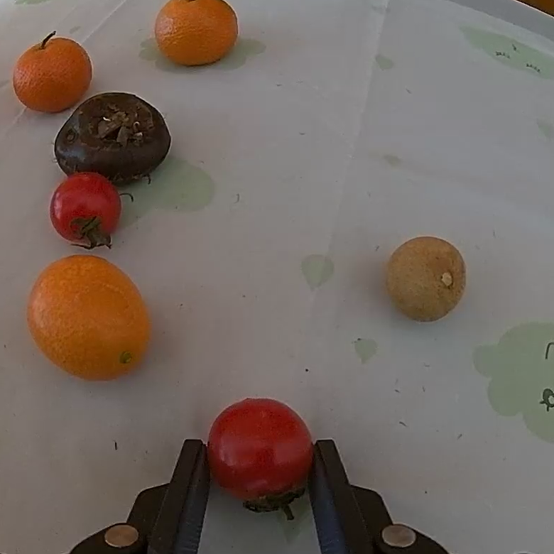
(1) What would you say the width of the red fruit @ (259, 444) is, in centimeters?
Solution: Approximately 2.7 cm.
(2) Depth-wise, which is further back, the red tomato @ (86, 201) or the red fruit @ (259, 444)?
Solution: The red tomato is more distant.
